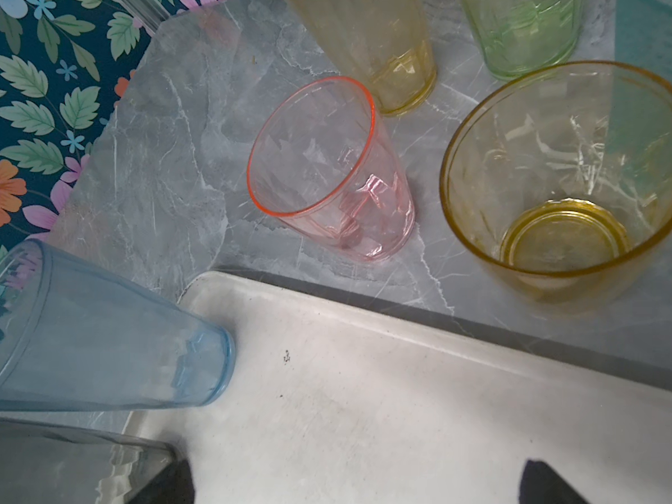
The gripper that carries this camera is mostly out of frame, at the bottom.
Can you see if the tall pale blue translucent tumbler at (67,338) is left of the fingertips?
Yes.
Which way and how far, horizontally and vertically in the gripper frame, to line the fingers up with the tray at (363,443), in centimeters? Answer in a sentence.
Shift 0.9 centimeters right and 10.1 centimeters down.
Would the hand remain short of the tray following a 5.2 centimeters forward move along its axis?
Yes.
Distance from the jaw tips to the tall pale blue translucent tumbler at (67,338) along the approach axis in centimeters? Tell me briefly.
9.5 centimeters ahead.
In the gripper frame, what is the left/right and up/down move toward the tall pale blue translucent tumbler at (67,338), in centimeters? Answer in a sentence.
You'd move 14.2 centimeters left and 3.0 centimeters down.
